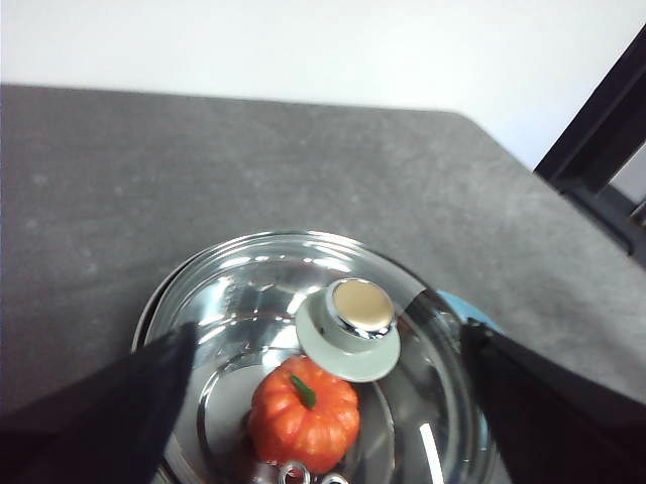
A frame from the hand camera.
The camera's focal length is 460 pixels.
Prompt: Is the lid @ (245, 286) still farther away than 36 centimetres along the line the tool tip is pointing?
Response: no

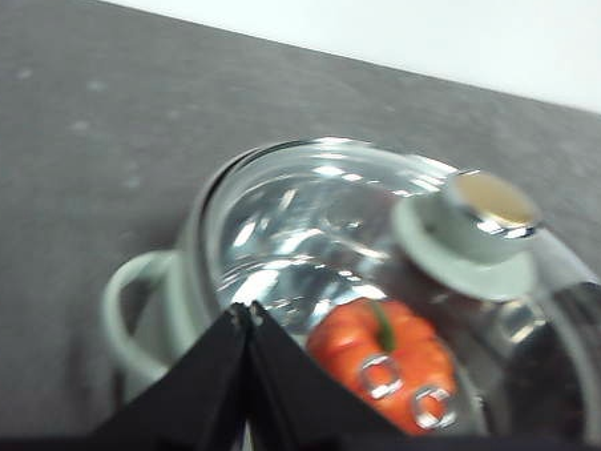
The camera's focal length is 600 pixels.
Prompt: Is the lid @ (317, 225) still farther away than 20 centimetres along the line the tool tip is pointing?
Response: yes

